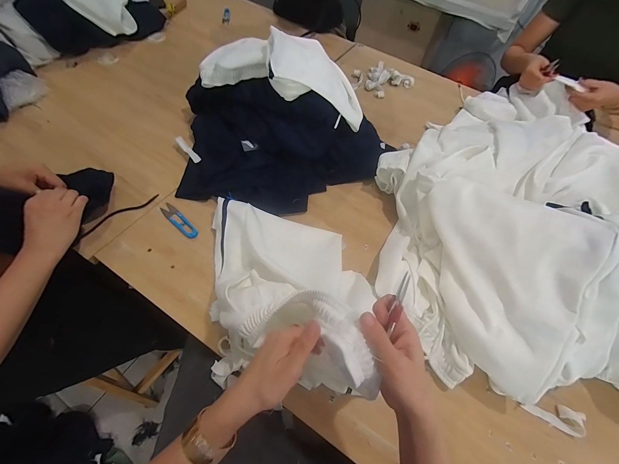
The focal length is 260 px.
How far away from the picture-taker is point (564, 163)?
517mm

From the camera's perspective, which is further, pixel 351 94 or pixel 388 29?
pixel 388 29

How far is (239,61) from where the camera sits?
1.930 feet

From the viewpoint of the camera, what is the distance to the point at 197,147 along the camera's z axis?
68.0 centimetres

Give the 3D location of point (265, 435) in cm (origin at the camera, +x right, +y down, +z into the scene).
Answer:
(-7.1, 32.6, 42.1)

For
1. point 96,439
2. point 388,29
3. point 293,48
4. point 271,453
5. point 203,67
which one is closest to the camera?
point 271,453

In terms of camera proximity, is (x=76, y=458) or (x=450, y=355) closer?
(x=450, y=355)

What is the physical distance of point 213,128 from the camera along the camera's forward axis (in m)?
0.633

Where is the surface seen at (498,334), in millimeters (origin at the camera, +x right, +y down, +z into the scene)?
(302, 165, 421)

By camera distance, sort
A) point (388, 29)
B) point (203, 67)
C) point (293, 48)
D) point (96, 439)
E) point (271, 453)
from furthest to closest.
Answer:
1. point (388, 29)
2. point (96, 439)
3. point (203, 67)
4. point (293, 48)
5. point (271, 453)

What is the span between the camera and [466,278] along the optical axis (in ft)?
1.506

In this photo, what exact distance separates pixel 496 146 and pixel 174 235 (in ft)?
2.473

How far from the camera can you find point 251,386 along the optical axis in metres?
0.274

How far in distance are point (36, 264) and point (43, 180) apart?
0.191 meters

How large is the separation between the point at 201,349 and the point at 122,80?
0.830 meters

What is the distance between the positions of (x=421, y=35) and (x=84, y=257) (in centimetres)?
209.0

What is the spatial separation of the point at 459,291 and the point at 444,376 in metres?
0.148

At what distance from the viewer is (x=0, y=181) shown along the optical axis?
1.505ft

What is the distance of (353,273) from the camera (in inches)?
20.04

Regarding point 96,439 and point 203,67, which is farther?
point 96,439

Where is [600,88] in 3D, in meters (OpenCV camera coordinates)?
(0.782, -0.385, 0.705)

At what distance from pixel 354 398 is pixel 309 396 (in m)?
0.076

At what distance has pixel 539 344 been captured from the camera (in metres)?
0.397
